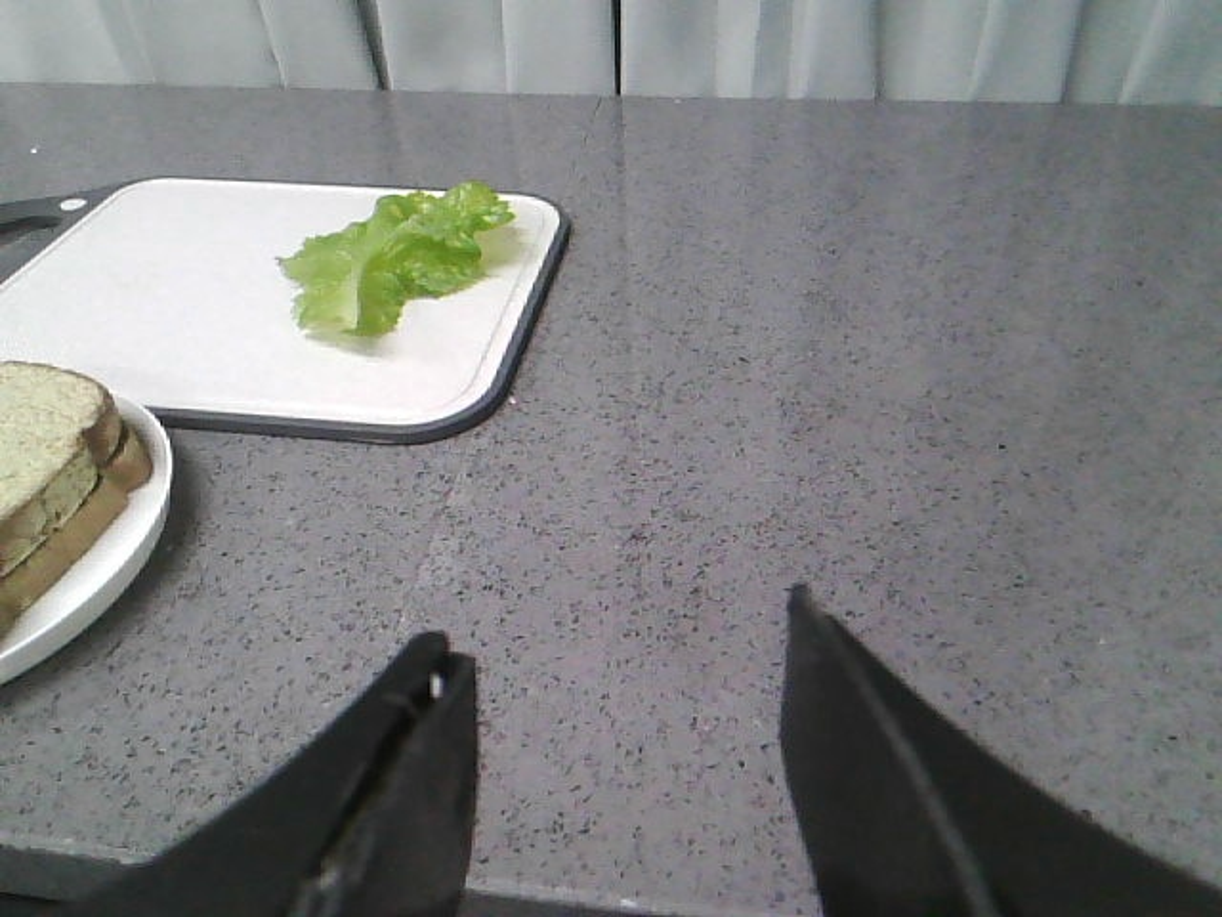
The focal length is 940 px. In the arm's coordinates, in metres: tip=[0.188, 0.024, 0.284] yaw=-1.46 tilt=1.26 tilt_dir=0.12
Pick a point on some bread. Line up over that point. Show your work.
Bread: pixel (73, 459)
Where the gripper would land: below the image
Offset right in the image ≈ -0.218 m
Offset up in the image ≈ 0.213 m
Image right, in the arm's axes = (cos(yaw), sin(yaw)) = (cos(-1.46), sin(-1.46)) = (0.111, -0.994)
Image up, in the arm's axes = (-sin(yaw), cos(yaw)) = (0.994, 0.111)
Move = offset right × image right + offset up × image up = -0.218 × (0.111, -0.994) + 0.213 × (0.994, 0.111) = (0.188, 0.240) m
Target = tip + move = (0.188, 0.024) + (0.188, 0.240) = (0.376, 0.264) m
Length of the move = √(0.188² + 0.240²) = 0.305 m
Lined up before moving (within 0.02 m)? 0.305 ≥ 0.02, so no
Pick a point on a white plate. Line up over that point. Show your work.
White plate: pixel (86, 591)
Where the gripper would land: below the image
Offset right in the image ≈ -0.209 m
Offset up in the image ≈ 0.174 m
Image right, in the arm's axes = (cos(yaw), sin(yaw)) = (cos(-1.46), sin(-1.46)) = (0.111, -0.994)
Image up, in the arm's axes = (-sin(yaw), cos(yaw)) = (0.994, 0.111)
Move = offset right × image right + offset up × image up = -0.209 × (0.111, -0.994) + 0.174 × (0.994, 0.111) = (0.150, 0.227) m
Target = tip + move = (0.188, 0.024) + (0.150, 0.227) = (0.338, 0.251) m
Length of the move = √(0.150² + 0.227²) = 0.272 m
Lined up before moving (within 0.02 m)? 0.272 ≥ 0.02, so no
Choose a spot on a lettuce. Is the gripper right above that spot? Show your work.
Lettuce: pixel (413, 249)
Where the gripper would land: below the image
Offset right in the image ≈ -0.118 m
Offset up in the image ≈ 0.406 m
Image right, in the arm's axes = (cos(yaw), sin(yaw)) = (cos(-1.46), sin(-1.46)) = (0.111, -0.994)
Image up, in the arm's axes = (-sin(yaw), cos(yaw)) = (0.994, 0.111)
Move = offset right × image right + offset up × image up = -0.118 × (0.111, -0.994) + 0.406 × (0.994, 0.111) = (0.390, 0.162) m
Target = tip + move = (0.188, 0.024) + (0.390, 0.162) = (0.578, 0.186) m
Length of the move = √(0.390² + 0.162²) = 0.422 m
Lined up (within 0.02 m)? 0.422 ≥ 0.02, so no
